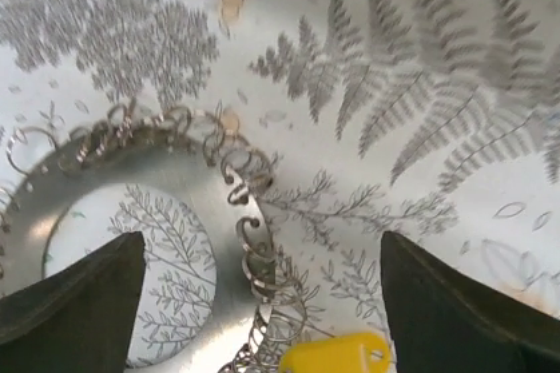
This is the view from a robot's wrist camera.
From the camera, how far is the yellow-headed key (millimetres)?
Answer: Its depth is about 223 mm.
Left/right offset of the yellow-headed key with respect to the end effector (millimetres)?
Answer: For the yellow-headed key: 31 mm to the right.
